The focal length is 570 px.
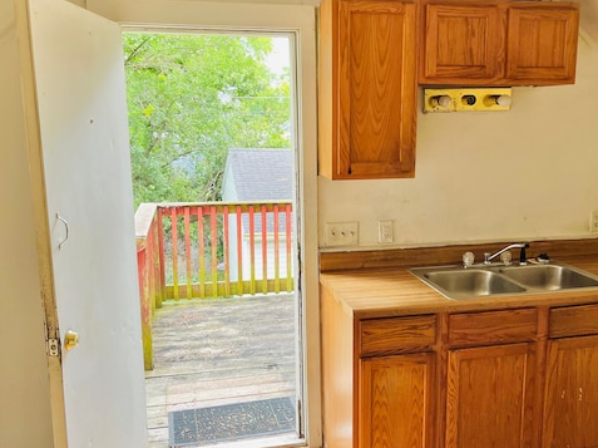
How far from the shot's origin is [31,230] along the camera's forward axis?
2393 mm

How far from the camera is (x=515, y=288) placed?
2451 millimetres

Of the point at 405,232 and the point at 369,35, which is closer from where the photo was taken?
the point at 369,35

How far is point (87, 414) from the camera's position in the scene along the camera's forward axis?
1.96 metres

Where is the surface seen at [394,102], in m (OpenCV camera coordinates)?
(0.39, -0.49, 2.29)

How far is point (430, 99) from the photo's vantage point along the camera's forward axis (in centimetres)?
254

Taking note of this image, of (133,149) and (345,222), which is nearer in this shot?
(345,222)

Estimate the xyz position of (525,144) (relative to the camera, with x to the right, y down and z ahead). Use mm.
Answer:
(1113, -387, 2718)

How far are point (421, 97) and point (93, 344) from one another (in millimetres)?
1711

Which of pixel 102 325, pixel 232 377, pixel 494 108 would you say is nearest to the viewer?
pixel 102 325

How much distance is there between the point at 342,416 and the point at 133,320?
3.15 ft

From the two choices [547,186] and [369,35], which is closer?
[369,35]

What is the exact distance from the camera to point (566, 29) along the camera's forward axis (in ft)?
7.66

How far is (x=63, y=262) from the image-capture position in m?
1.79

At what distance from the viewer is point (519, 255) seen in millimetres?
2749

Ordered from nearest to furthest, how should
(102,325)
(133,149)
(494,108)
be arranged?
(102,325) → (494,108) → (133,149)

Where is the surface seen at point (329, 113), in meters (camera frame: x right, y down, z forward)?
(0.13, -0.45, 2.33)

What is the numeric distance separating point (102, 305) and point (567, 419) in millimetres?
1915

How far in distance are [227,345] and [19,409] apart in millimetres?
1805

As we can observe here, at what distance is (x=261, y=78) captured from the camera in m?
6.45

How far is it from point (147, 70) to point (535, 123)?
14.6ft

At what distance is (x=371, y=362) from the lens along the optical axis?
2137mm

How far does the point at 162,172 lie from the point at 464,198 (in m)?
4.36
